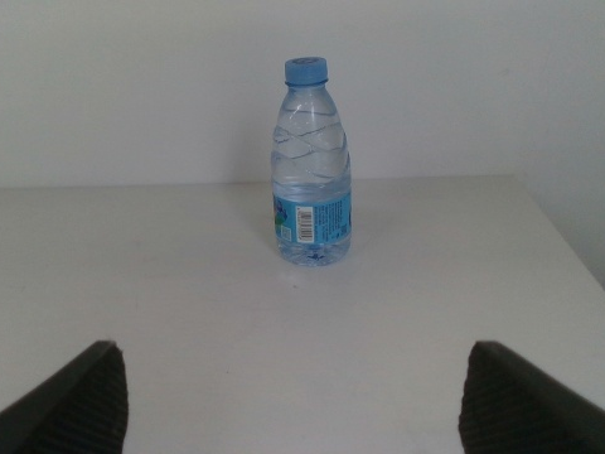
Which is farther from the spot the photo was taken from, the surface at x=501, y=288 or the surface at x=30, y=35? the surface at x=30, y=35
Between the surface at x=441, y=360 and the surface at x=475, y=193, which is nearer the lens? the surface at x=441, y=360
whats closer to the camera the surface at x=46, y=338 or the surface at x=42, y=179 the surface at x=46, y=338
